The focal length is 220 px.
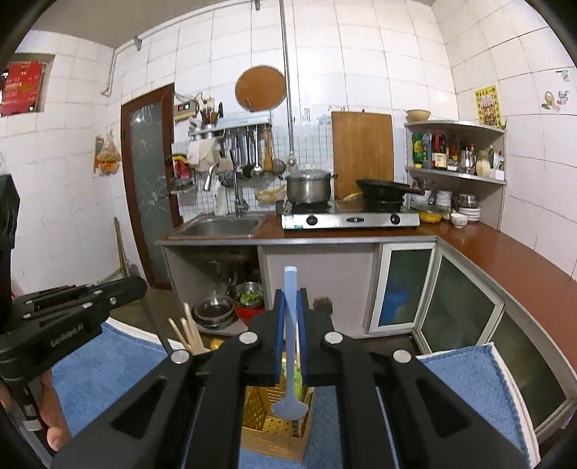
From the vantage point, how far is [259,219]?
1.367 m

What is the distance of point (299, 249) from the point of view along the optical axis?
109.5cm

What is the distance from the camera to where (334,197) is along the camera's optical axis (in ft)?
4.864

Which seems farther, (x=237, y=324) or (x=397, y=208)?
(x=237, y=324)

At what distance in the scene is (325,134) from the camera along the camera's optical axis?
1.382m

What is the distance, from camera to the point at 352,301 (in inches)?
47.53

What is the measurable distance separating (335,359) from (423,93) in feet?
6.121

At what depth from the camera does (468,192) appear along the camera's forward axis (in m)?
1.203

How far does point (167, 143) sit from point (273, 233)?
121.3 cm

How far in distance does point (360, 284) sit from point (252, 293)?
665mm

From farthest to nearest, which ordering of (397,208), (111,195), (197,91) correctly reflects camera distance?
(111,195)
(197,91)
(397,208)

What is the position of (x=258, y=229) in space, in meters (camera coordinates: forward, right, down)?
(1.176, -0.165, -0.039)

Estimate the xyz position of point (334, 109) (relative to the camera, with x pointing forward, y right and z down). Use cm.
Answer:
(131.8, 30.9, -86.6)

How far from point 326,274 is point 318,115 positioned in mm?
1042

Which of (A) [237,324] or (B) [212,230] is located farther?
(A) [237,324]

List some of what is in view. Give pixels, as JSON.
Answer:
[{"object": "light blue spoon", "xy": [290, 406]}]

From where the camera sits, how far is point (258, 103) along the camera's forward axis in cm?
132.7

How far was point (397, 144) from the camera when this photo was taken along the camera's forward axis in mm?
1349
